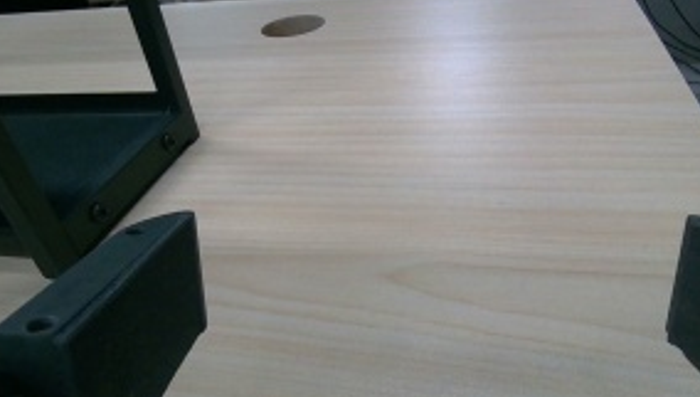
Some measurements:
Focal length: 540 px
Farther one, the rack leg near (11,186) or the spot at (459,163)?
The spot at (459,163).
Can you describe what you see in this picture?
Between my two dark gripper fingers is a light wood-grain tabletop with an oval-looking hole near the far side, and a black frame with bolts stands on the left.
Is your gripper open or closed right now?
Open
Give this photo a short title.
Black frame on a wooden tabletop
